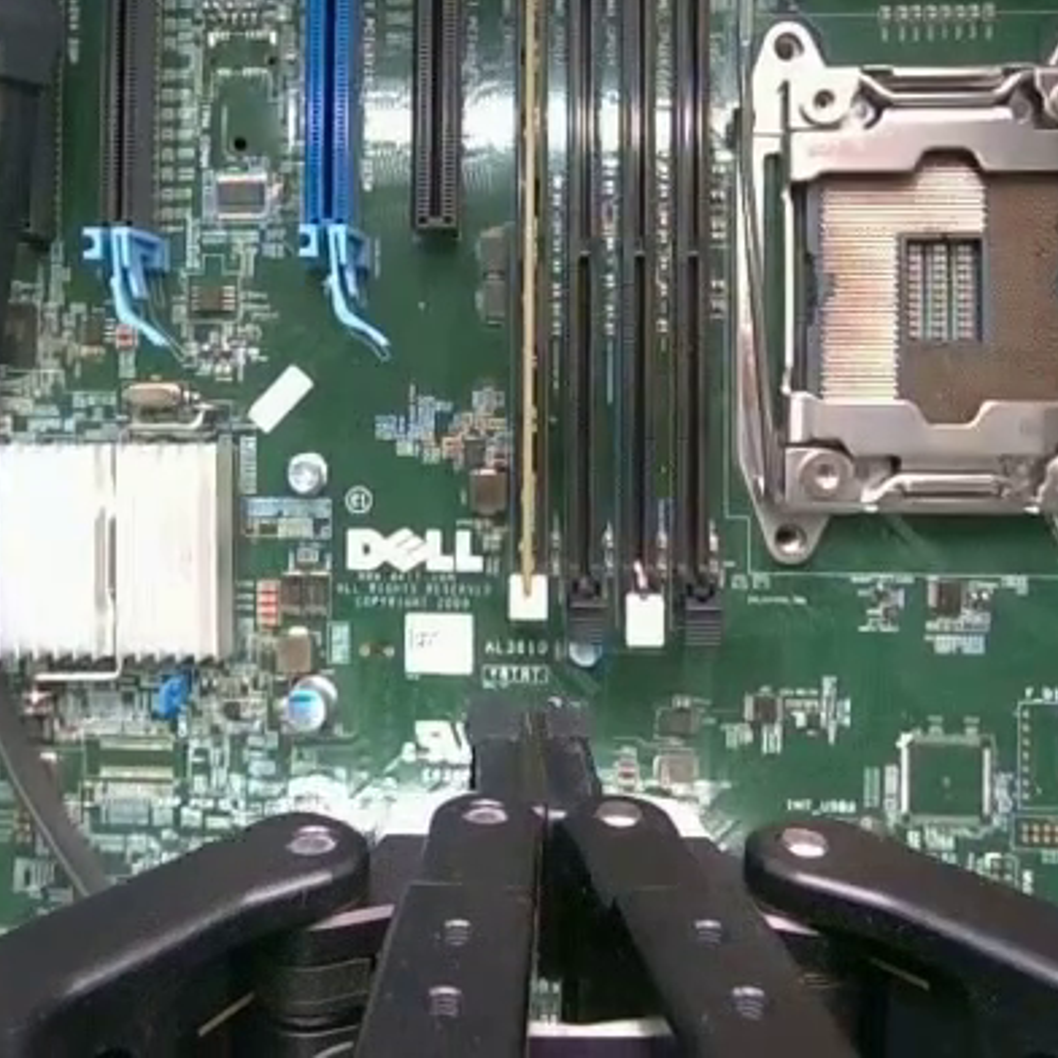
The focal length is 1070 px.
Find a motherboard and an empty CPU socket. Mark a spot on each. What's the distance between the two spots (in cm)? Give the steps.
Motherboard: pixel (408, 576), depth ≈ 20.7 cm
Empty CPU socket: pixel (940, 263), depth ≈ 20.0 cm
Difference in the image plane ≈ 11.7 cm
Depth difference = 20.7 − 20.0 = 0.7 cm
Straight-line distance = √(difference in the image plane² + depth difference²) = √(11.7² + 0.7²) = 11.7 cm
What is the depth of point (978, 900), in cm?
9.1
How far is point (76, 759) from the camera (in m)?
0.21
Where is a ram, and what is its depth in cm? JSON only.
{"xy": [530, 222], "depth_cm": 20.3}
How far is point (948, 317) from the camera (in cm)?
20.1
